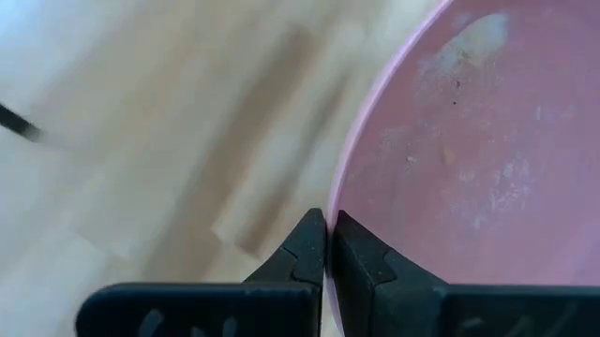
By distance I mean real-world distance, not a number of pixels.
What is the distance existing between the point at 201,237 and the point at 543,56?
0.801 ft

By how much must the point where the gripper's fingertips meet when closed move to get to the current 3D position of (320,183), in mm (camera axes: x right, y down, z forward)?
(7, -7, 179)

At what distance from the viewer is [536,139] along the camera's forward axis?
13.9 centimetres

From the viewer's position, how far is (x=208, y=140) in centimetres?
27.0

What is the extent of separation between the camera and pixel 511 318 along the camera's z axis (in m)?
0.036

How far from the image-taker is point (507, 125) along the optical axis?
0.135m

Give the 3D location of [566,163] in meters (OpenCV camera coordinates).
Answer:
(0.127, -0.004, 0.144)

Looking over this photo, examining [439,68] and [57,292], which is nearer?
[439,68]

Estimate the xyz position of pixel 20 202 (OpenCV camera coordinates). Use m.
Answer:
(-0.206, 0.023, 0.220)

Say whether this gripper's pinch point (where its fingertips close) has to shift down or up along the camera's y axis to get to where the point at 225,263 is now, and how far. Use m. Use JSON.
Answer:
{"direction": "down", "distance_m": 0.057}

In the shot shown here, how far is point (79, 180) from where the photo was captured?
0.768 ft

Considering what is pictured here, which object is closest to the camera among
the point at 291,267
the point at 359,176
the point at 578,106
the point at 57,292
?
the point at 291,267

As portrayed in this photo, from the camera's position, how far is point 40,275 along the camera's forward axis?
0.698ft

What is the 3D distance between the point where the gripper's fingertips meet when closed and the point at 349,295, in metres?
0.035

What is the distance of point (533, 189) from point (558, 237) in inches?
1.15

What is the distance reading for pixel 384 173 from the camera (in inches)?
4.68

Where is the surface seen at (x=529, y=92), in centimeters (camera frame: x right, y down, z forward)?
(10.0, -3.5, 13.2)

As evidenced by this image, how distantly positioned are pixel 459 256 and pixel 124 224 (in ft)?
0.761

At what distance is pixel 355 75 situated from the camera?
0.332 meters

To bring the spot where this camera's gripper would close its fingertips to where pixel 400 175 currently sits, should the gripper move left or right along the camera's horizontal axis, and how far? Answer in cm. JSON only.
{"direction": "right", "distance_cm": 3.0}

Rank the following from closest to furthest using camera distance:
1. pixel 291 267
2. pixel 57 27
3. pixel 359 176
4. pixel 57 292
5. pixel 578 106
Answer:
pixel 291 267 → pixel 359 176 → pixel 578 106 → pixel 57 292 → pixel 57 27

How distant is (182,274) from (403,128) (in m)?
0.204

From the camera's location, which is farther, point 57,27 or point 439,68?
point 57,27

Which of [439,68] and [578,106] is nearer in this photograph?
[439,68]

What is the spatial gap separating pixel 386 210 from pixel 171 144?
20.5cm

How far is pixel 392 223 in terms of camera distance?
124mm
